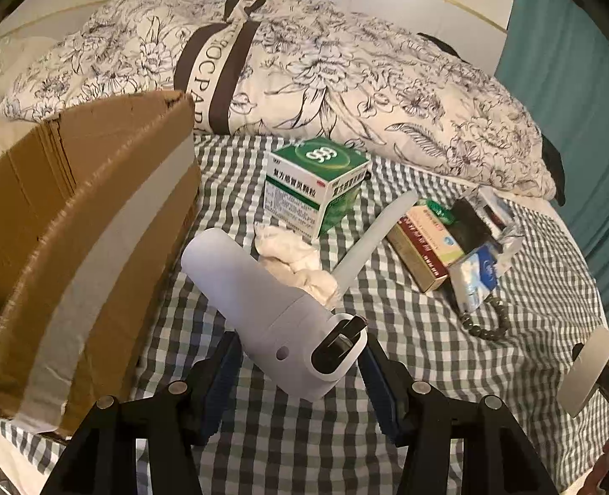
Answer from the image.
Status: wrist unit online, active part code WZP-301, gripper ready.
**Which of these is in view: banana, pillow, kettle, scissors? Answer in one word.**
Pillow

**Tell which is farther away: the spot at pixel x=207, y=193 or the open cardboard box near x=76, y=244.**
The more distant is the spot at pixel x=207, y=193.

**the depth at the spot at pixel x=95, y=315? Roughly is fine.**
It's 100 mm away.

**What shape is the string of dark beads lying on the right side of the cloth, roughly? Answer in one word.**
Curved

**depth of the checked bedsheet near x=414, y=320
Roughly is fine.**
Its depth is about 230 mm.

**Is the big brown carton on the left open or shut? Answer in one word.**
Open

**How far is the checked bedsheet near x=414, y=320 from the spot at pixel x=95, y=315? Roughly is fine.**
256 mm or so.

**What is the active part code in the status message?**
The active part code is WZP-301.

